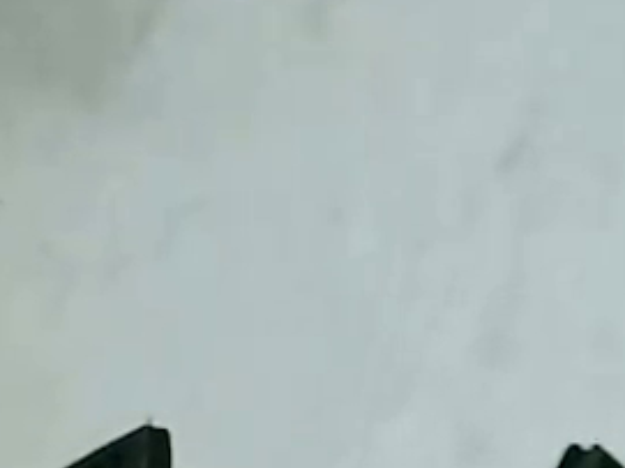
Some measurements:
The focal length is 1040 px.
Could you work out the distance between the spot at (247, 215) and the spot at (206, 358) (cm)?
About 3.0 centimetres apart.
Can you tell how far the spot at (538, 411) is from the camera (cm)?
Estimated at 23.2 centimetres.
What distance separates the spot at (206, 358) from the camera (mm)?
Somewhere near 207 millimetres.
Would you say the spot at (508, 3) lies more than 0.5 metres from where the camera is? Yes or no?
No.
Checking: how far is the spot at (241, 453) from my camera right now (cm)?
About 21.0 centimetres.
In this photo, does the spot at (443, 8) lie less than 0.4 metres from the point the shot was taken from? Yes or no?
Yes.
